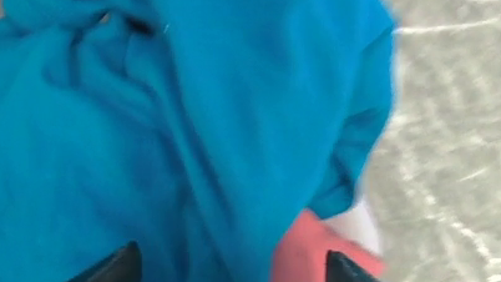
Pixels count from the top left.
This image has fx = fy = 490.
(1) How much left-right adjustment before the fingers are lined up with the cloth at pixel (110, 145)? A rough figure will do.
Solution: left: 60 millimetres
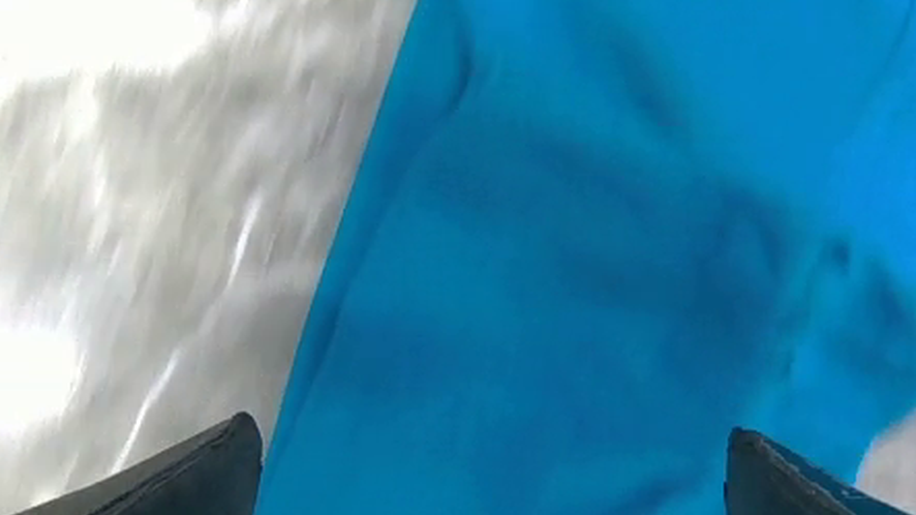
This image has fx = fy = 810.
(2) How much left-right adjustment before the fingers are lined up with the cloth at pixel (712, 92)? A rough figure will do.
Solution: right: 61 millimetres
